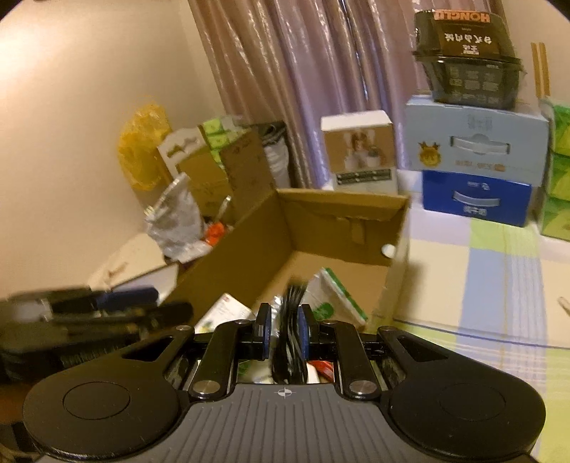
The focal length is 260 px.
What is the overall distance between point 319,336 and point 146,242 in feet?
5.052

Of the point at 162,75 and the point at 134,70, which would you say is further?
the point at 162,75

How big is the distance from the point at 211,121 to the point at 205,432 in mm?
1481

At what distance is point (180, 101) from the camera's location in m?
1.594

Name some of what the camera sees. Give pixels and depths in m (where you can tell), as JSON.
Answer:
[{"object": "coiled black cable", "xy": [290, 313]}, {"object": "checked tablecloth", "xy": [499, 285], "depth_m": 0.299}]

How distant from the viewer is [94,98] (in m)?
1.071

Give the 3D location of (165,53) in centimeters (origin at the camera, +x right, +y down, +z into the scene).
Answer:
(-83.0, -134.1, 135.8)

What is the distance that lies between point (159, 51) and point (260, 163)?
1.159 m

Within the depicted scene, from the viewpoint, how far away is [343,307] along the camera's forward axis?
300 mm

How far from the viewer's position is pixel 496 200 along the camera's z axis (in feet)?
1.220

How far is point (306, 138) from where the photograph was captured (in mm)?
1573

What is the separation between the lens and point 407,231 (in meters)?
0.301

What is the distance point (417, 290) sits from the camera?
347mm

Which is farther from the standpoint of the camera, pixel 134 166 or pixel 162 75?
pixel 162 75

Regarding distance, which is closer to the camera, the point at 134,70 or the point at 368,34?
the point at 368,34

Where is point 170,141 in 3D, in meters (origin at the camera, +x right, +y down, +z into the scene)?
(-0.623, -0.563, 1.274)

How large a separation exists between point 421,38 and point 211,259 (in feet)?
1.566

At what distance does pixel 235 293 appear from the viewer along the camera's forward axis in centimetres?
36.7
